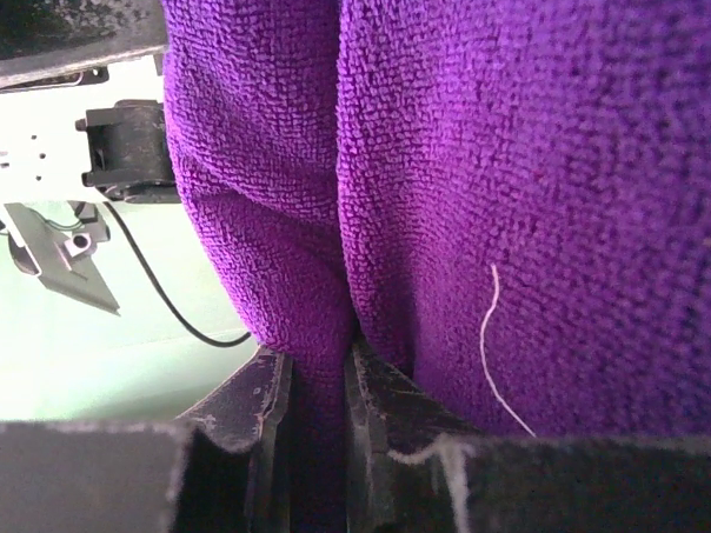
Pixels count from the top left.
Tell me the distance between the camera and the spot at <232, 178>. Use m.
0.107 meters
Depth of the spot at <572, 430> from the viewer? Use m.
0.074 meters
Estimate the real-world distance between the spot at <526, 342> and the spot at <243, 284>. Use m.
0.063 meters
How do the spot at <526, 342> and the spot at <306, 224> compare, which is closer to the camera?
the spot at <526, 342>
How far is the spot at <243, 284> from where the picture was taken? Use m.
0.115 meters
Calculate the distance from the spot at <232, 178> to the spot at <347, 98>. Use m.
0.030 meters
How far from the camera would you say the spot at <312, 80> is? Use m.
0.098 meters
